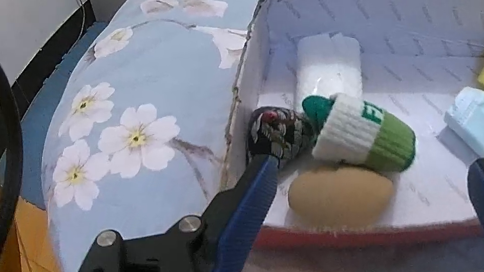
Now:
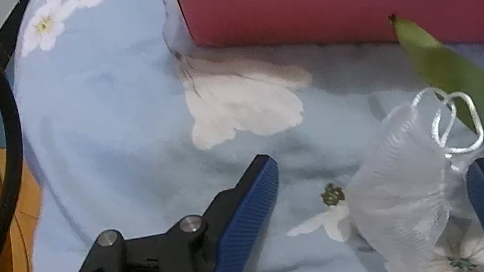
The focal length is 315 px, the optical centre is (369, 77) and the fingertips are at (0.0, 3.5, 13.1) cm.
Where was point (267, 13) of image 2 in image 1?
[317, 242]
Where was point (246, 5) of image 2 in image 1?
[298, 239]
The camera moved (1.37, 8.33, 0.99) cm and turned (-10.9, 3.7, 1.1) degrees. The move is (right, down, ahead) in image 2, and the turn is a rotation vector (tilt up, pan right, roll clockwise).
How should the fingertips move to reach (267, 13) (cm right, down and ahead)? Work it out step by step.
Same point in image 1: (317, 242)
Lens distortion: too large to triangulate
Depth ≈ 13.7 cm
Right of the camera ≈ -4.7 cm
Down from the camera ≈ -3.0 cm
Offset = (right, down, depth) - fingertips = (-4.7, -3.0, 13.7) - (0.0, 3.5, 13.1) = (-4.7, -6.5, 0.6) cm
Between the fingers? no
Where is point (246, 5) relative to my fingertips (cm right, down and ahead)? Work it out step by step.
Same point in image 1: (298, 239)
Lens distortion: too large to triangulate
Depth ≈ 13.1 cm
Right of the camera ≈ -5.5 cm
Down from the camera ≈ -3.2 cm
Offset = (right, down, depth) - fingertips = (-5.5, -3.2, 13.1) - (0.0, 3.5, 13.1) = (-5.5, -6.7, 0.0) cm
Between the fingers? no
